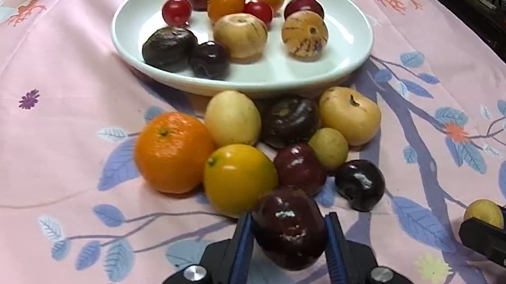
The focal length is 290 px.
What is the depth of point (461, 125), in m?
0.240
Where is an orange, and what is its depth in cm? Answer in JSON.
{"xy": [173, 150], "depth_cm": 14.0}
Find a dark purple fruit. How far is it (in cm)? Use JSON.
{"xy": [288, 221], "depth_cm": 10.2}
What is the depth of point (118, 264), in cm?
12.8
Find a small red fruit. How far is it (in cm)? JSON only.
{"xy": [257, 8], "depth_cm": 26.0}
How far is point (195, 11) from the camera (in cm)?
28.7
